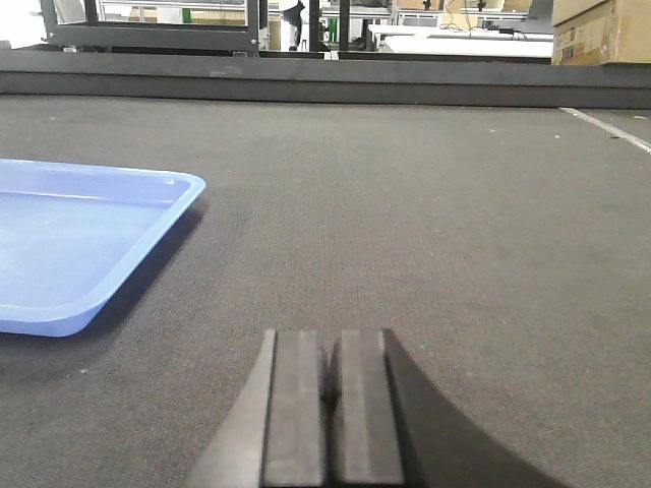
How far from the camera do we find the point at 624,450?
252mm

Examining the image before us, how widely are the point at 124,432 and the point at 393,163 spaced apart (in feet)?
1.575

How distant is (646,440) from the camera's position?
0.248 metres

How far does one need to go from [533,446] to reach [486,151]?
51.6cm

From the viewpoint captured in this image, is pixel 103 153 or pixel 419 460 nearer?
pixel 419 460

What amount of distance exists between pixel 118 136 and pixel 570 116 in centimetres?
76.2

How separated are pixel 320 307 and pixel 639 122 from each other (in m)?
0.801

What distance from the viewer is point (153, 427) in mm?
258

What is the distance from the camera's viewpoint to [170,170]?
612 mm

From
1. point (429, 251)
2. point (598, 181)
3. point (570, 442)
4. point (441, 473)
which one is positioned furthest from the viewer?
point (598, 181)

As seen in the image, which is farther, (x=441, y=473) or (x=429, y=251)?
(x=429, y=251)

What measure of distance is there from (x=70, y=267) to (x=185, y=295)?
0.325ft

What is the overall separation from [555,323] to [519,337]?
0.032 meters

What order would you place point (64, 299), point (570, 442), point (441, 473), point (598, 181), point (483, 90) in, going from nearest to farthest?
point (441, 473) → point (570, 442) → point (64, 299) → point (598, 181) → point (483, 90)

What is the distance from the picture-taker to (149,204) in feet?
1.648

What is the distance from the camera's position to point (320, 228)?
18.93 inches

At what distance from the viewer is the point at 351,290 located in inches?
15.01

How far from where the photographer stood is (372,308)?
0.361 meters

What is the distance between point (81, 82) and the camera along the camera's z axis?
971mm

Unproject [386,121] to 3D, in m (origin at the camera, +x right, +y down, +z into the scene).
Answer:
(0.104, -0.181, 0.857)

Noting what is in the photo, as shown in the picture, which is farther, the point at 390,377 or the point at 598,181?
the point at 598,181

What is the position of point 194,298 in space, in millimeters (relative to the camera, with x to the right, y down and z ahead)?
(-94, 52, 365)

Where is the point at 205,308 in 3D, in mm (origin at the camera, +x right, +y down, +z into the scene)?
(-84, 57, 354)
